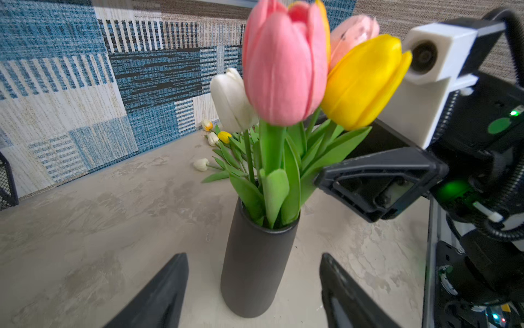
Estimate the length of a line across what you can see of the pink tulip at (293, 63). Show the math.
Physical size ≈ 3.8 cm
Opposite edges: (243, 62), (327, 64)
Apparent size = √((327 − 243)² + (64 − 62)²) = 84 px
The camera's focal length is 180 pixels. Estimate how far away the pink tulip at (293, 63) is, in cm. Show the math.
Depth = focal length × physical size / apparent size = 180 × 3.8 / 84 = 8.1 cm
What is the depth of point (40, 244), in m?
0.34
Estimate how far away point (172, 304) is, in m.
0.08
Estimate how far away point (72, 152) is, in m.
0.46
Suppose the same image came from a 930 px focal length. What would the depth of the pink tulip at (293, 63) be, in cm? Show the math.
Depth = focal length × physical size / apparent size = 930 × 3.8 / 84 = 42.1 cm
